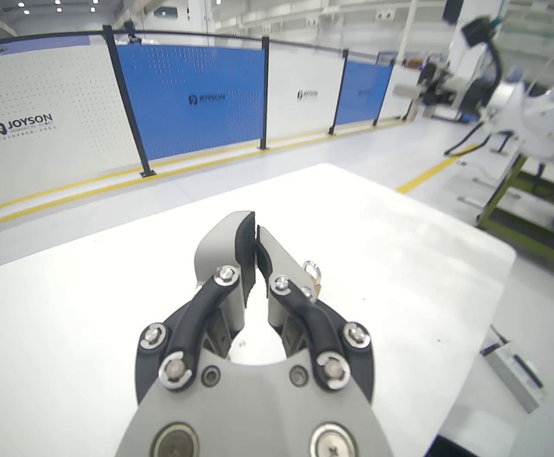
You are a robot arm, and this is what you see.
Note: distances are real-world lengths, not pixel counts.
Prompt: how far the spot at pixel (387, 243) from the spot at pixel (113, 135)
Reply in plain English.
Response: Roughly 2.18 metres in a straight line.

Prompt: Please tell me the depth of the spot at pixel (387, 243) as seen from the camera. Reply in plain English.
Response: Approximately 0.44 metres.

Prompt: Please determine how far apart the spot at pixel (340, 247) and the spot at pixel (399, 116) are. Reply in plain English.
Response: It's about 5.42 metres.

Prompt: Could you tell me how far apart the spot at pixel (257, 40) and the spot at pixel (455, 267) really are? Reply in plain English.
Response: Looks like 2.69 metres.

